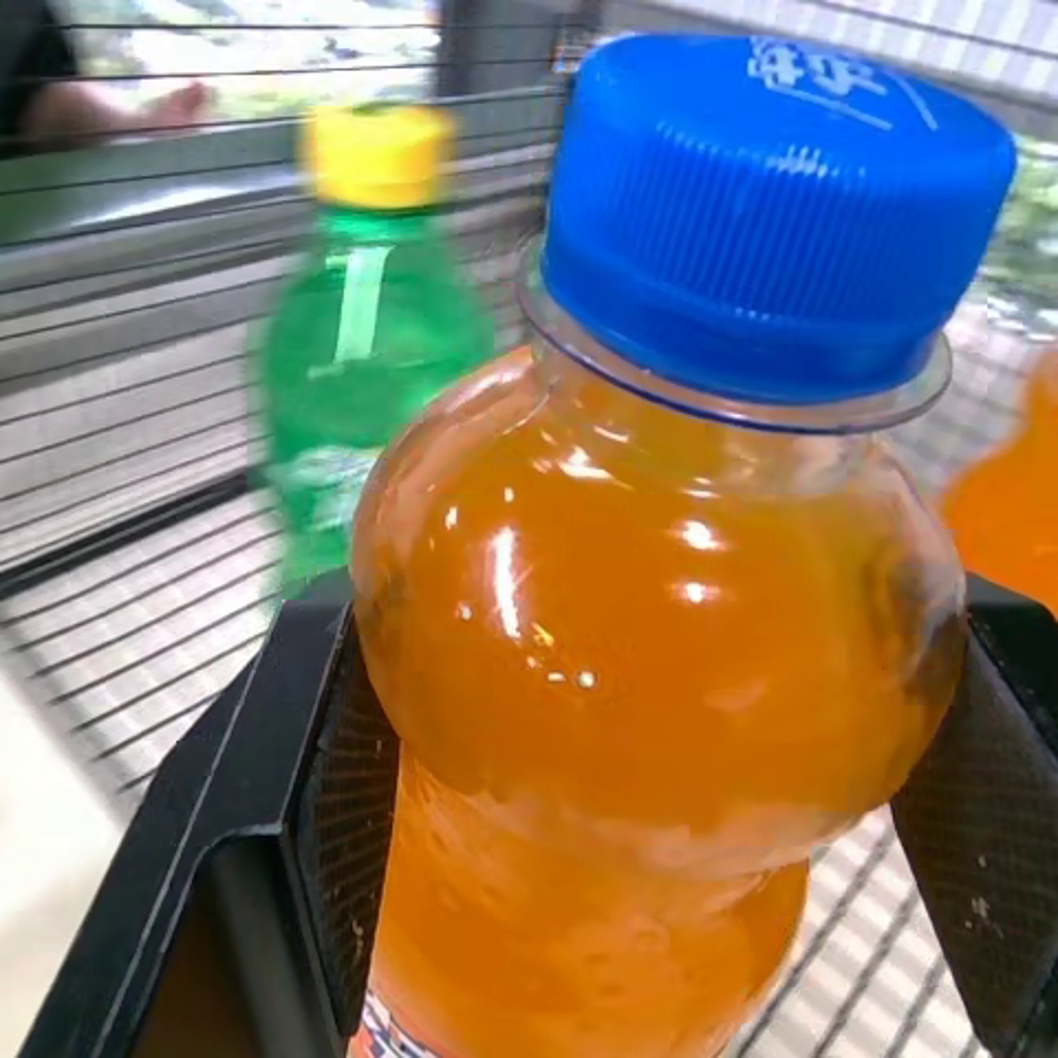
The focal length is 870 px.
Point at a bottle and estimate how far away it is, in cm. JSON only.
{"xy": [662, 596], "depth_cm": 6.4}
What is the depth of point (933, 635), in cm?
7.1
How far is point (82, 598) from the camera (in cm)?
29.3
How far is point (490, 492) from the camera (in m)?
0.068
